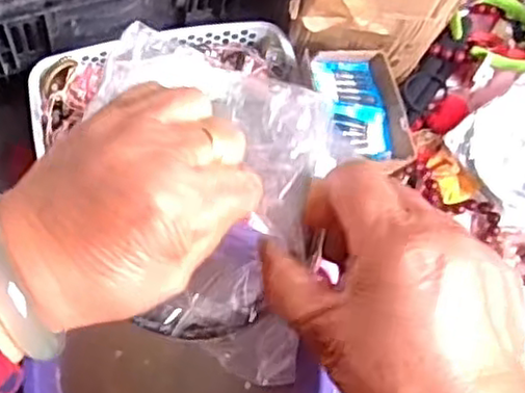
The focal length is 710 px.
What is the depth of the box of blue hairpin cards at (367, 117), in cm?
75.3
